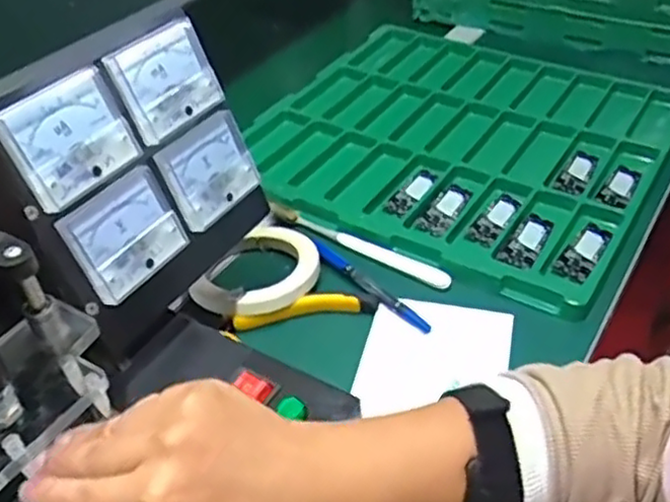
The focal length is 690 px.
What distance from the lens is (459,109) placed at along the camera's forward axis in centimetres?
78.6

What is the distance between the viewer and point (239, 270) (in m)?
0.63

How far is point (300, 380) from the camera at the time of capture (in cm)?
41.0

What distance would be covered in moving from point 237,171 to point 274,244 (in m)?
0.14

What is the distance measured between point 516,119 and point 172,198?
0.46 metres

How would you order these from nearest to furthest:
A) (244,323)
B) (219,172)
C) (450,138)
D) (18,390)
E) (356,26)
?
(18,390)
(219,172)
(244,323)
(450,138)
(356,26)

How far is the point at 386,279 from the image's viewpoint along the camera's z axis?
581 millimetres

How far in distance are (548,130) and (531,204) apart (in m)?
0.15

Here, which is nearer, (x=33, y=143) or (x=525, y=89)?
(x=33, y=143)

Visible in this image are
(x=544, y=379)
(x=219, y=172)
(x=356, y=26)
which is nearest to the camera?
(x=544, y=379)

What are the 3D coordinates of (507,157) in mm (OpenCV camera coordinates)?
(199, -108, 790)

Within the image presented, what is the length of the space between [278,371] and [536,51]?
2.376 feet

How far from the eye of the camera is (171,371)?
41.8 cm

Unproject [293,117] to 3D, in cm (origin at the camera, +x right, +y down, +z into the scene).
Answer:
(-4.7, -15.1, 78.0)

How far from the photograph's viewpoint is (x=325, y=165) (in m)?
0.79

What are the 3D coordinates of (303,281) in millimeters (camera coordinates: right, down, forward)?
(-24, 24, 538)

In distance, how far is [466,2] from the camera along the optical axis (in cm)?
98.8

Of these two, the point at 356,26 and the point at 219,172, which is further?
the point at 356,26

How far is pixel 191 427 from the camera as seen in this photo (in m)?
0.29

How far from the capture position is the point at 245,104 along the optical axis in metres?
1.87

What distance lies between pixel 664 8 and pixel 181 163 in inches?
27.48

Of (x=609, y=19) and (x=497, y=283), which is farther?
(x=609, y=19)

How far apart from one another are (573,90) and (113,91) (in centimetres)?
61.6
